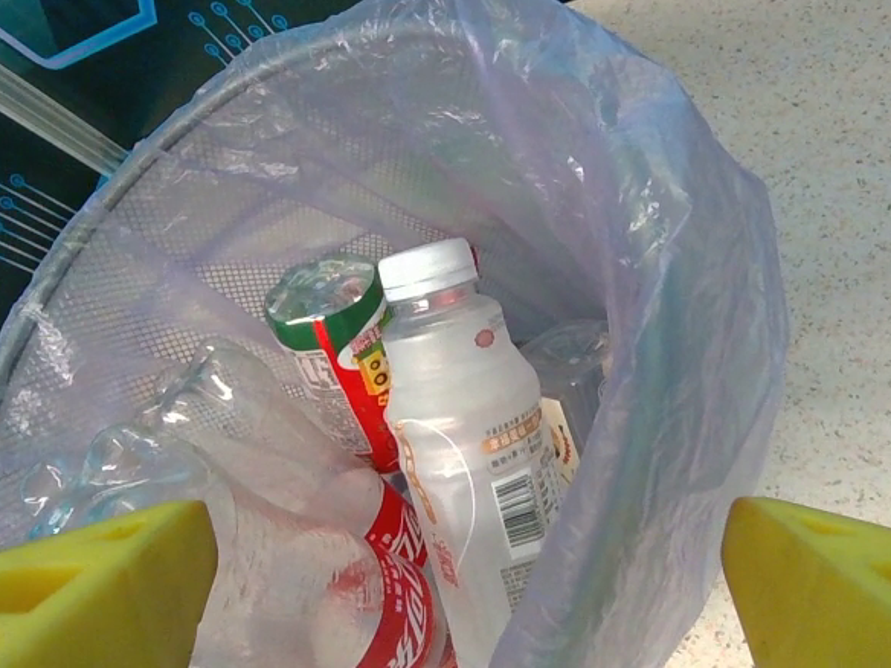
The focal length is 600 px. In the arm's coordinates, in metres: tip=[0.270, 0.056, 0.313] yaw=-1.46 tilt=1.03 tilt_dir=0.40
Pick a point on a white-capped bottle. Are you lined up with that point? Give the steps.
White-capped bottle: pixel (461, 439)
Going straight down, the gripper lands at: (705, 604)
Gap right in the picture ≈ -0.058 m
Gap up in the picture ≈ 0.054 m
Picture right, in the arm's axes = (cos(yaw), sin(yaw)) = (cos(-1.46), sin(-1.46)) = (0.111, -0.994)
Picture up, in the arm's axes = (-sin(yaw), cos(yaw)) = (0.994, 0.111)
Move = gap right × picture right + gap up × picture up = -0.058 × (0.111, -0.994) + 0.054 × (0.994, 0.111) = (0.047, 0.064) m
Goal = tip + move = (0.270, 0.056) + (0.047, 0.064) = (0.317, 0.120) m
Distance to move = √(0.047² + 0.064²) = 0.079 m
Lined up (within 0.02 m)? 0.079 ≥ 0.02, so no
